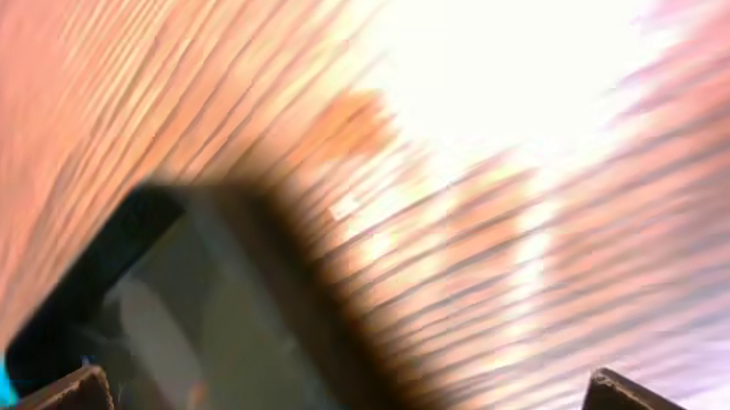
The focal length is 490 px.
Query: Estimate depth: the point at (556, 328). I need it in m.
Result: 0.163
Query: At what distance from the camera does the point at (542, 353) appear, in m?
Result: 0.167
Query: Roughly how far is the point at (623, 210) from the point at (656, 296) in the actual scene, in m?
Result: 0.028
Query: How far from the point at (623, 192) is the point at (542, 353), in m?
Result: 0.059
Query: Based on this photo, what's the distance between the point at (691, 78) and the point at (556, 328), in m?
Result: 0.084
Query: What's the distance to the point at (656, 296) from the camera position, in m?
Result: 0.149
